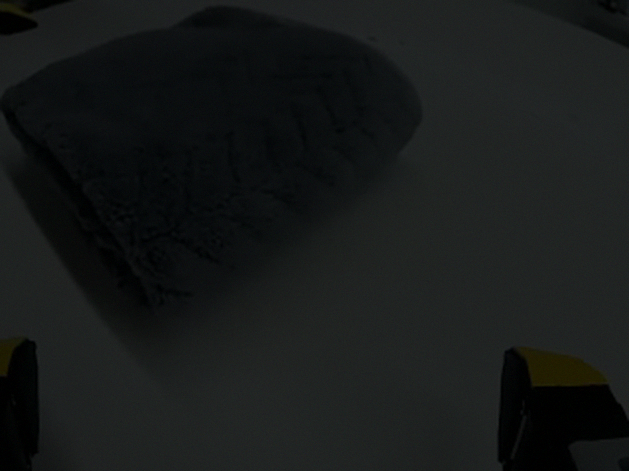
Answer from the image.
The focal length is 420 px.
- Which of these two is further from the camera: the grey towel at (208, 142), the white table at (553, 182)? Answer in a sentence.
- The white table, it's more distant.
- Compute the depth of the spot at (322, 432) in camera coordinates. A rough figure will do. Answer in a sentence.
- That's 5 inches.
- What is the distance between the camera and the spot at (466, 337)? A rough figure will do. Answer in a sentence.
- That's 7 inches.
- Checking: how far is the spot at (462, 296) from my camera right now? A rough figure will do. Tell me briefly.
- Close to 7 inches.
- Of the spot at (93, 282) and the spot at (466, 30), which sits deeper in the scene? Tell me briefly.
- The spot at (466, 30), I'd say.
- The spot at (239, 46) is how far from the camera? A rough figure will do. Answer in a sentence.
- It's roughly 8 inches from the lens.
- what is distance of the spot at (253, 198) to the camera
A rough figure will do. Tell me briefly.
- Looks like 6 inches.
